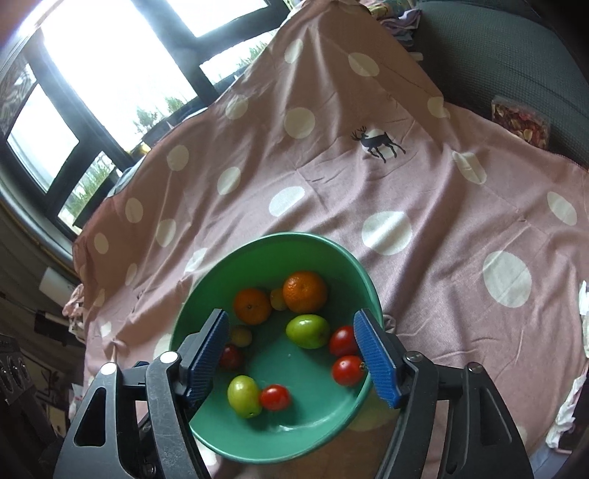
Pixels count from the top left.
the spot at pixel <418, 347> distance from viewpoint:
169 mm
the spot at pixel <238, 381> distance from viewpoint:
195 mm
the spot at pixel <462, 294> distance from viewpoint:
176 mm
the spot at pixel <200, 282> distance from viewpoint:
234 mm
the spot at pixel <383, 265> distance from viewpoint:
235 mm
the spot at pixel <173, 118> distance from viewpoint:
976 mm
